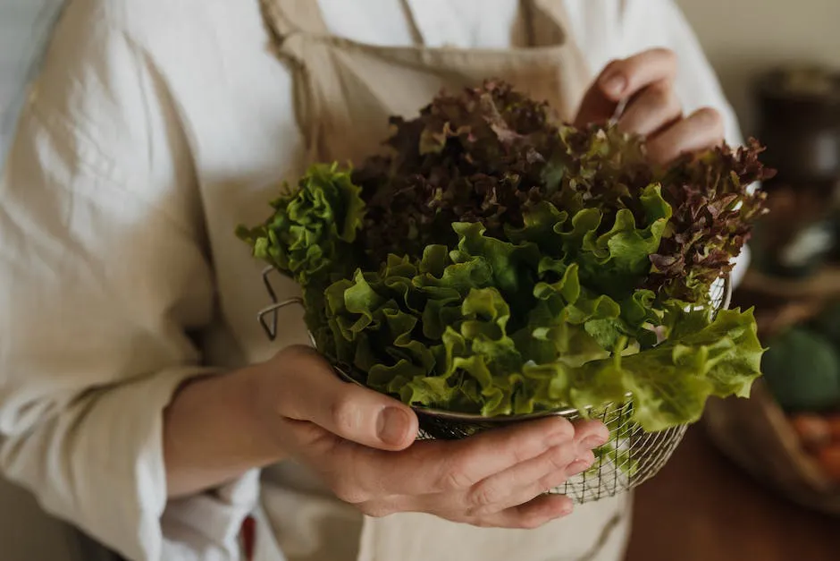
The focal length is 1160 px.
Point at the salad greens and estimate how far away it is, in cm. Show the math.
Pixel: (524, 264)
Edge pixels: (238, 232), (749, 310)
Size in pixels = √((749 − 238)² + (310 − 232)²) = 517 px
Real size ≈ 24.8 cm
Depth = focal length × real size ÷ size in pixels = 1160 × 24.8 ÷ 517 = 55.6 cm
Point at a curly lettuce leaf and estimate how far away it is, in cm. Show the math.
Pixel: (677, 372)
Edge pixels: (572, 403), (761, 347)
Size in pixels = √((761 − 572)² + (403 − 347)²) = 197 px
Real size ≈ 8.8 cm
Depth = focal length × real size ÷ size in pixels = 1160 × 8.8 ÷ 197 = 51.8 cm
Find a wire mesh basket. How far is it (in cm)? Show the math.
Pixel: (618, 418)
Edge pixels: (261, 325), (672, 454)
Size in pixels = √((672 − 261)² + (454 − 325)²) = 431 px
Real size ≈ 23.5 cm
Depth = focal length × real size ÷ size in pixels = 1160 × 23.5 ÷ 431 = 63.2 cm
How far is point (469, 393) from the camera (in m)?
0.527
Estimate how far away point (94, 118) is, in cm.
65.7
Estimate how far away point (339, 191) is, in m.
0.625
